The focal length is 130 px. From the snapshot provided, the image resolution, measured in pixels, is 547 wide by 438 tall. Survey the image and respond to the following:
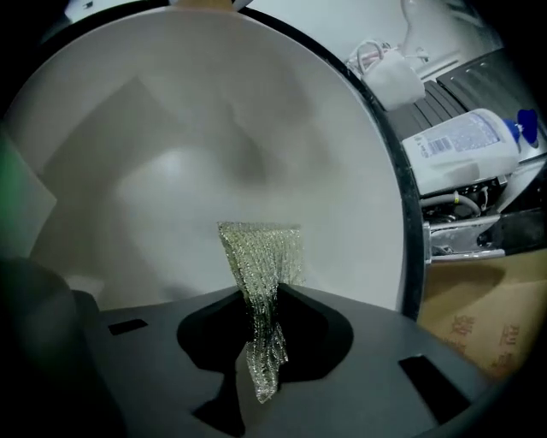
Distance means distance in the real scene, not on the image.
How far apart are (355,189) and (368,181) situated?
2.3cm

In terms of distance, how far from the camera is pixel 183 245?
8.3cm

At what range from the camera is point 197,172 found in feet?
0.31

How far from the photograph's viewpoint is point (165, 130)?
0.08 m

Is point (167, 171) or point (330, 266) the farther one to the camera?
point (330, 266)

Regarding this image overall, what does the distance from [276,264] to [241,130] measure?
0.12 meters

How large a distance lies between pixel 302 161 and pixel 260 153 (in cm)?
4.1

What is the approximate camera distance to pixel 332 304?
63 millimetres

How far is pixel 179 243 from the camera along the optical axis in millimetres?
83

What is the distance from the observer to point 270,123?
10.7 centimetres

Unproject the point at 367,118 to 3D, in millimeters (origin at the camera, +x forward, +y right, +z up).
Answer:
(139, 145, 152)

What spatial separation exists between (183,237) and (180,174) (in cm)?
5.1

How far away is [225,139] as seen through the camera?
0.10m

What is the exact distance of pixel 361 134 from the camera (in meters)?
0.13

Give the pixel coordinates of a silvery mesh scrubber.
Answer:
(261, 256)

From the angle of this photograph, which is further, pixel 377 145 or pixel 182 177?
pixel 377 145

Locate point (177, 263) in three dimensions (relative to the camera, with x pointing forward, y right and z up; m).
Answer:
(0.080, -0.069, -0.033)
